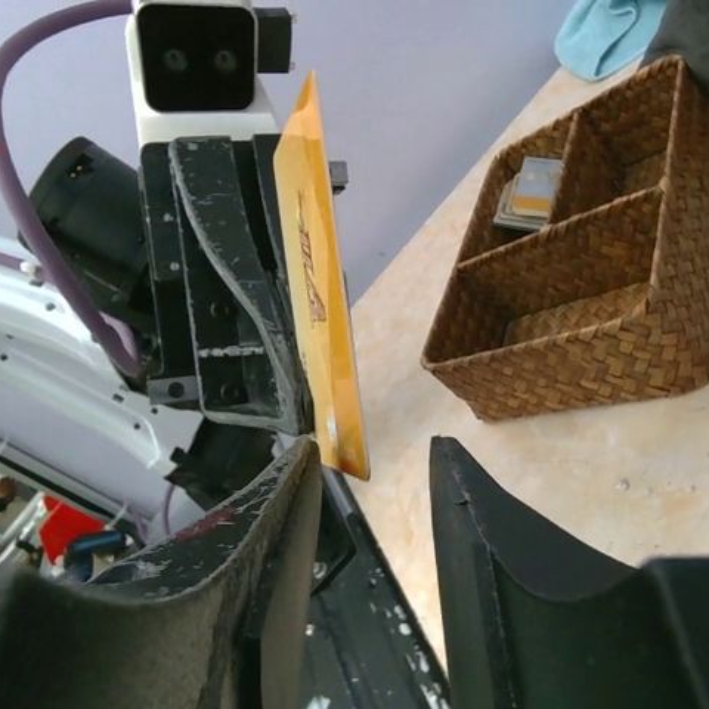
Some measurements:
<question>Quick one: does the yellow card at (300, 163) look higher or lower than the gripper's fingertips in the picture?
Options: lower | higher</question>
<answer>higher</answer>
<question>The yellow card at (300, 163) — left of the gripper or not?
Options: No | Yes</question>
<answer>Yes</answer>
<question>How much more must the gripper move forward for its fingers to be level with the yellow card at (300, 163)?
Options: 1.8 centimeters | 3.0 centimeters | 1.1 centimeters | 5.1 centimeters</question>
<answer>5.1 centimeters</answer>
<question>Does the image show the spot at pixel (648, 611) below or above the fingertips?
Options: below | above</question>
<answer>below</answer>
